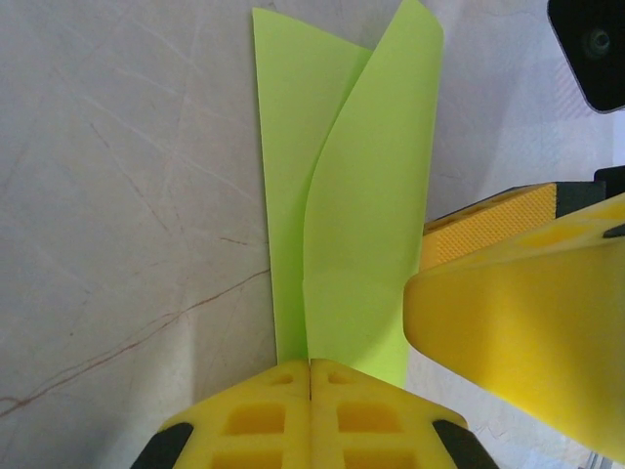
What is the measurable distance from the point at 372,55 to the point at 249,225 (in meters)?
0.066

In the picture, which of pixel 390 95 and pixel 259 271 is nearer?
pixel 259 271

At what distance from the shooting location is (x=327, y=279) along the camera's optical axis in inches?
3.91

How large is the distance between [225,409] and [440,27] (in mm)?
142

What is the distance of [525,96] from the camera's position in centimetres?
22.0

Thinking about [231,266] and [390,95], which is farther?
[390,95]

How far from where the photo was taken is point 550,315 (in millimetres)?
61

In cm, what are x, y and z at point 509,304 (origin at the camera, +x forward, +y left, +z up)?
(6.6, -3.5, -1.2)

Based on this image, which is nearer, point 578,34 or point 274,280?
point 274,280

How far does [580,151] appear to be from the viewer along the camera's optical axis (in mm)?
326

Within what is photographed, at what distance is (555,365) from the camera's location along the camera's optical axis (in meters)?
0.061

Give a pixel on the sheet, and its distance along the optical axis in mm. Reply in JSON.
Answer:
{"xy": [361, 225], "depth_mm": 106}

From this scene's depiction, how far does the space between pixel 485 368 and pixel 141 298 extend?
0.064 m

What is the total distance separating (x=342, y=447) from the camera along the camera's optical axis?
5.8 cm

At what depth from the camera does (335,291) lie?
101 millimetres

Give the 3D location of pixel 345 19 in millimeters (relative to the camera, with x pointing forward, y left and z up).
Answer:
(108, -11, 61)

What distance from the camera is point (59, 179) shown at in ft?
0.197
